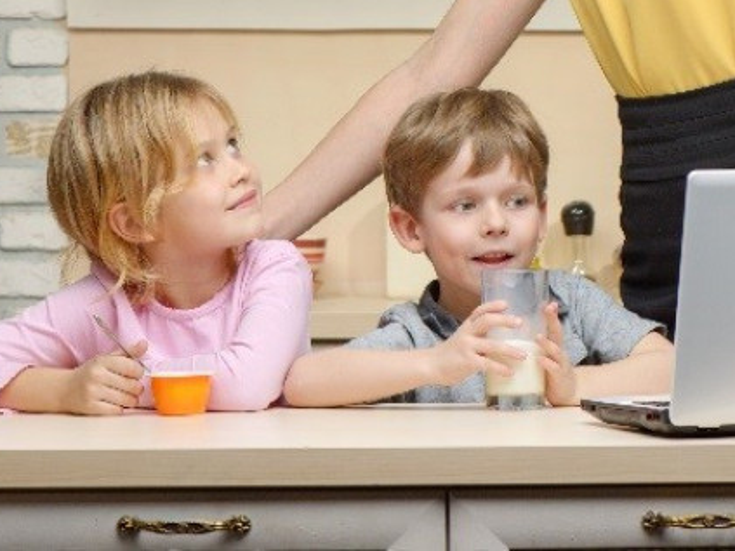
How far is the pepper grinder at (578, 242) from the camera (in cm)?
565.9
